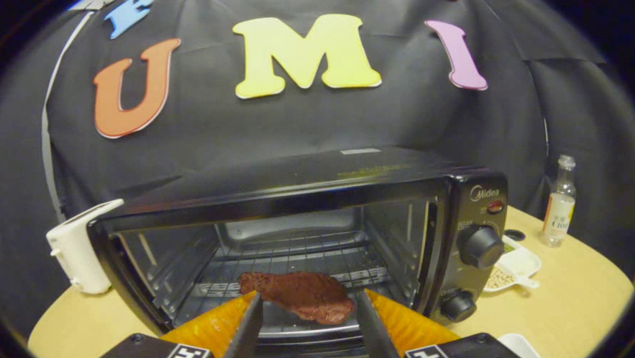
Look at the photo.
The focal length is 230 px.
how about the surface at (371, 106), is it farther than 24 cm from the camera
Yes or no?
Yes
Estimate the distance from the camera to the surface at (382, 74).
Roughly 52.8 cm.
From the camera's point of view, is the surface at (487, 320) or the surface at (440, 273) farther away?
The surface at (487, 320) is the more distant one.
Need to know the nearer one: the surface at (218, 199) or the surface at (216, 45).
The surface at (218, 199) is closest.
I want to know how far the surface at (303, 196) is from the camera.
Maybe 12.3 cm.
